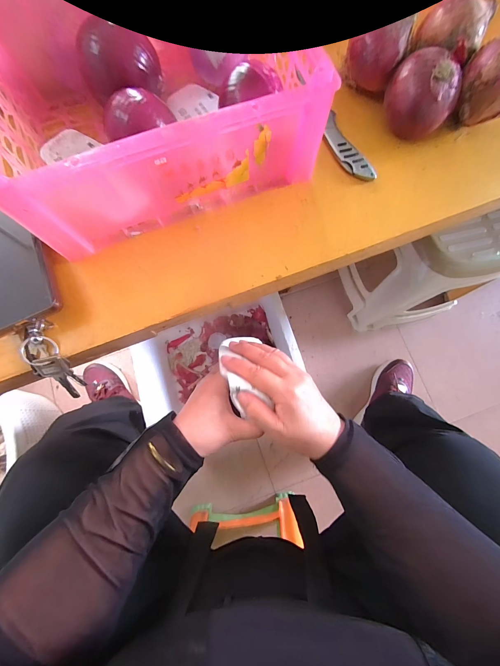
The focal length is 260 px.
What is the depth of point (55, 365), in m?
0.254
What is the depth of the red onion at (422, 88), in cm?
29.0
